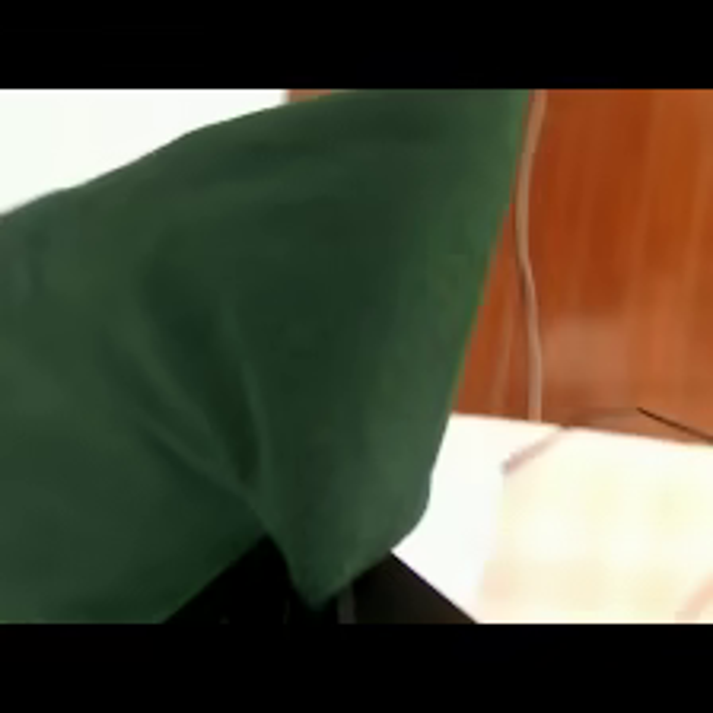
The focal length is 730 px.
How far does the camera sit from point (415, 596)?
0.481 ft
